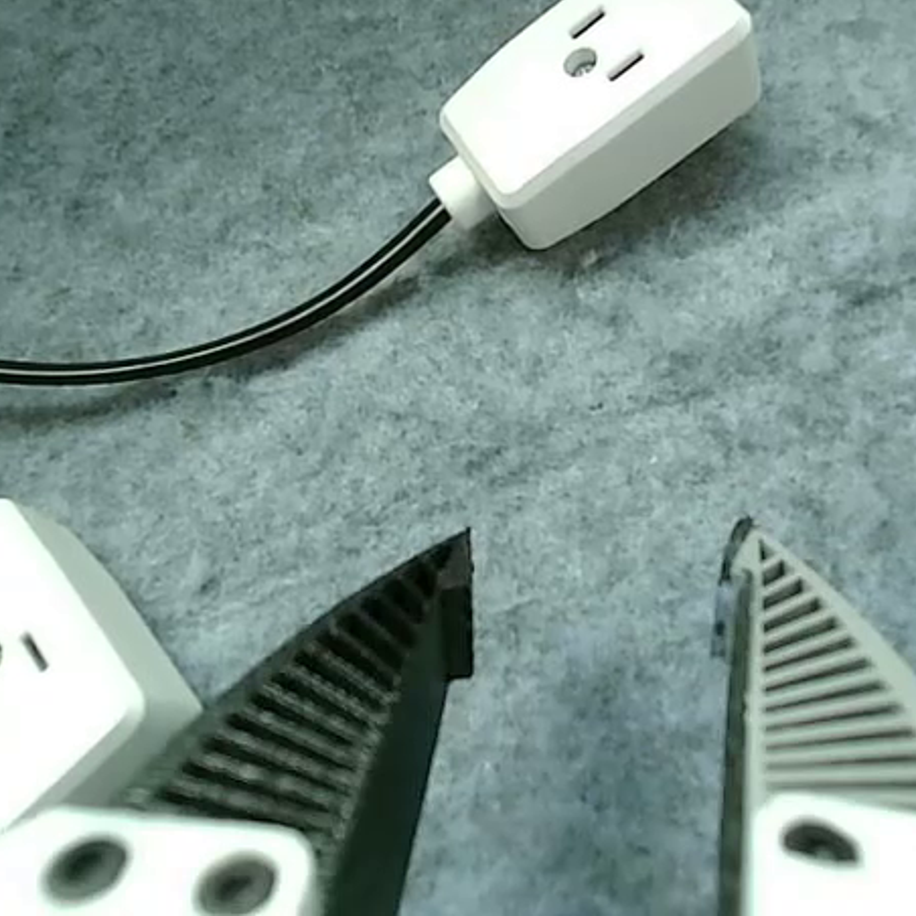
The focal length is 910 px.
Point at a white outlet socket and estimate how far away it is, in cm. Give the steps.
Pixel: (602, 90)
Edges: (544, 13), (664, 174)
Size in the image = √((664 − 544)² + (174 − 13)²) = 201 px
Physical size ≈ 3.3 cm
Distance from the camera = focal length × physical size / size in the image = 910 × 3.3 / 201 = 14.9 cm
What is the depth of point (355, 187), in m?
0.175
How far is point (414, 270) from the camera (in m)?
0.165
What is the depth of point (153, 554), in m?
0.154
